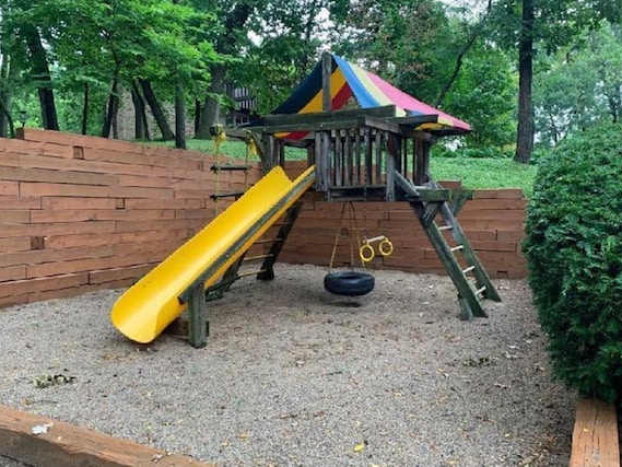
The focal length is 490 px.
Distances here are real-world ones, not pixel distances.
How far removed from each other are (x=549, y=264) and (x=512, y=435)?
761mm

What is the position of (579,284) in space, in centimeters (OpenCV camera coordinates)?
(101, 19, 186)

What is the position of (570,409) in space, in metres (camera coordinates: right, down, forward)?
(1.25, 0.85, 2.38)

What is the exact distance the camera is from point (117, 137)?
13.5 m

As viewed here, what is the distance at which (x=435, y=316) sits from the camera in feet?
14.6

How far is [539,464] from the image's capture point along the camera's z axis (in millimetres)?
1900

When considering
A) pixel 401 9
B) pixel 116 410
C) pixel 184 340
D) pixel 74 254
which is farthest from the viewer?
pixel 401 9

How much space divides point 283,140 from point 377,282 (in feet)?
6.75

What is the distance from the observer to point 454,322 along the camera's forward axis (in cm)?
424

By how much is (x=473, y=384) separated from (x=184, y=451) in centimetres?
162

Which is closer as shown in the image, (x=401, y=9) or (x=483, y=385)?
(x=483, y=385)

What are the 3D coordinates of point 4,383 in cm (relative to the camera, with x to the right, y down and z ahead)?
(-168, 82, 272)

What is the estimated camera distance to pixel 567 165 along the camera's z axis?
2549 millimetres

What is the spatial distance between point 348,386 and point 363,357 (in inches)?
22.9

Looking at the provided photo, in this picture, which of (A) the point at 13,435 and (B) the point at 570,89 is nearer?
(A) the point at 13,435

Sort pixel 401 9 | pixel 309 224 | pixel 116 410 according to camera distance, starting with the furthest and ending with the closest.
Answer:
pixel 401 9
pixel 309 224
pixel 116 410

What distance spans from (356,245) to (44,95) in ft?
21.0

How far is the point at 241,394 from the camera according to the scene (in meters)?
2.66

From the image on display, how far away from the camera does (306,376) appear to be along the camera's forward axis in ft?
9.66

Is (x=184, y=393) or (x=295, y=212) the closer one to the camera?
(x=184, y=393)

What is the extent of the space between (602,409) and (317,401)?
129 centimetres

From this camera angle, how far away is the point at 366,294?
208 inches

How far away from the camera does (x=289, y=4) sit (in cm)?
1310
